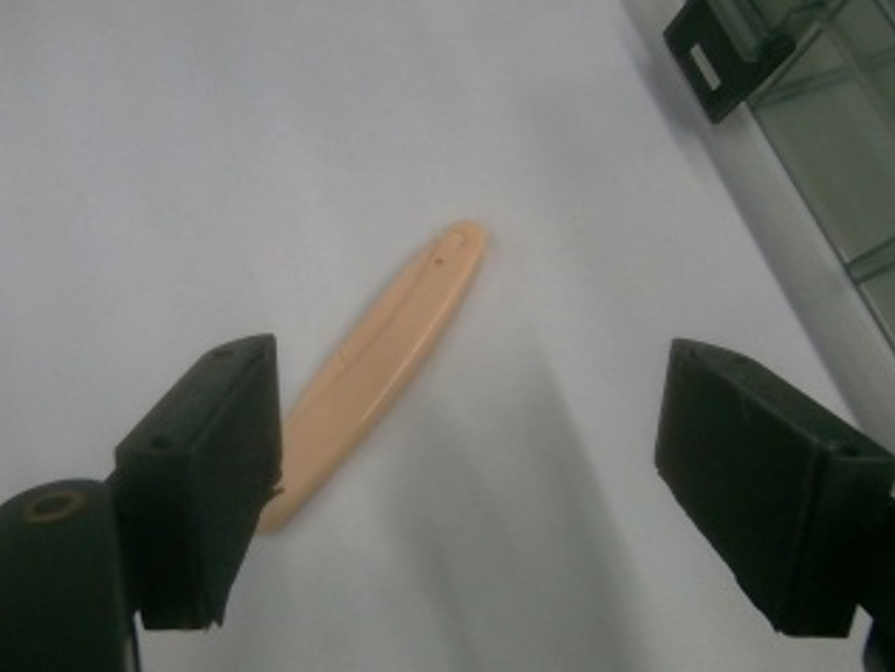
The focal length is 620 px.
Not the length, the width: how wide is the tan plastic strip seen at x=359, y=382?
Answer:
1.6 centimeters
